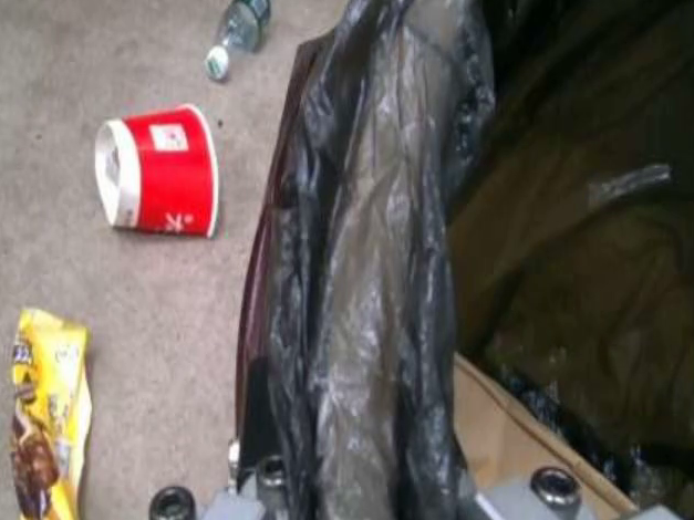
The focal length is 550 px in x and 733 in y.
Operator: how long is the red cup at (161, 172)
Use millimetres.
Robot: 140 millimetres
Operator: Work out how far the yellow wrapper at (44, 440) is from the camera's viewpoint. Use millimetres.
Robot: 446 millimetres
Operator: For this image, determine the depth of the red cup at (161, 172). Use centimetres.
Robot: 57.9 centimetres
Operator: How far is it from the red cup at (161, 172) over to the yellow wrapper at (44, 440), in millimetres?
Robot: 243 millimetres
